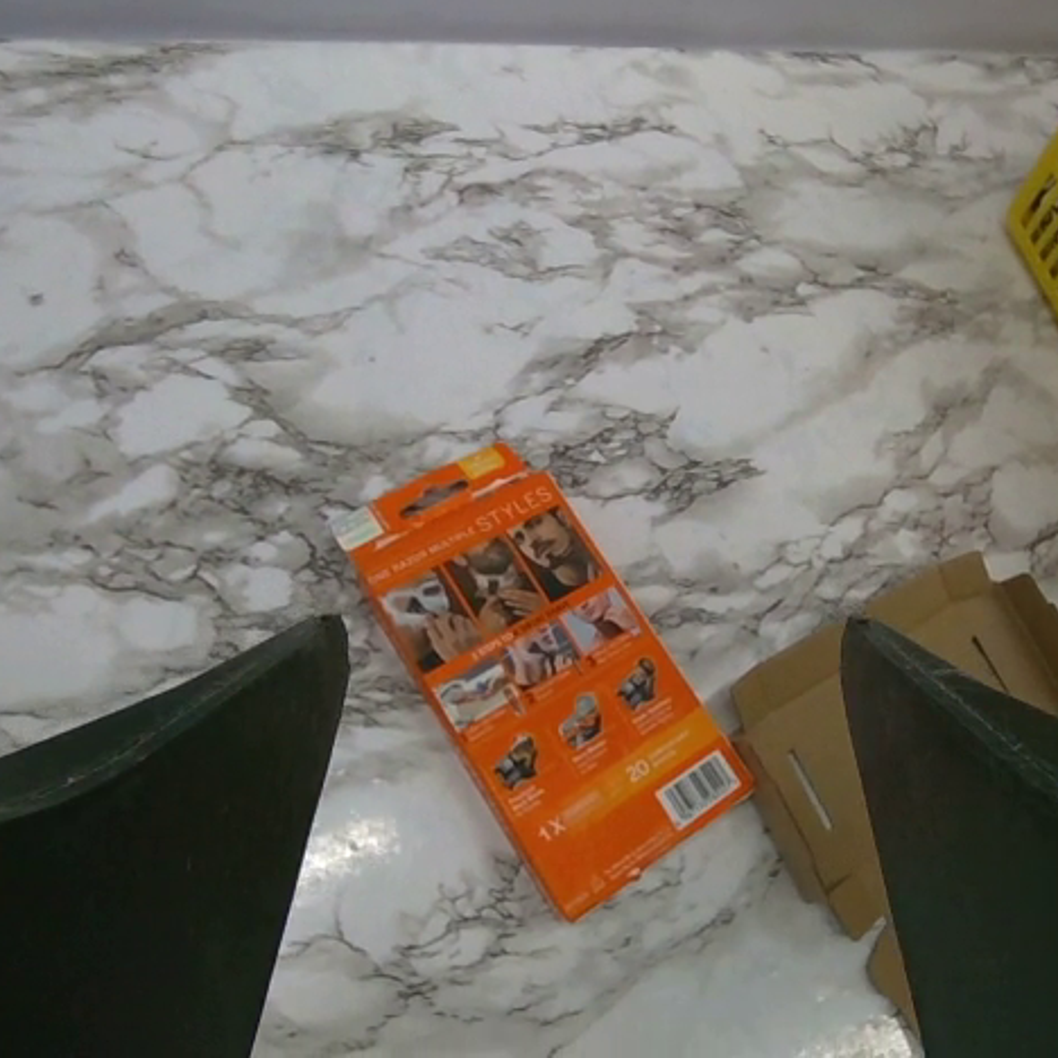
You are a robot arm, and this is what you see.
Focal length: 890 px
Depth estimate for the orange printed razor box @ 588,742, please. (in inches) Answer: Its depth is about 15 in.
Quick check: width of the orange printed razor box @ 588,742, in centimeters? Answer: Approximately 10 cm.
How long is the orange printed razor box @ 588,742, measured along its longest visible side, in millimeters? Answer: That's around 201 mm.
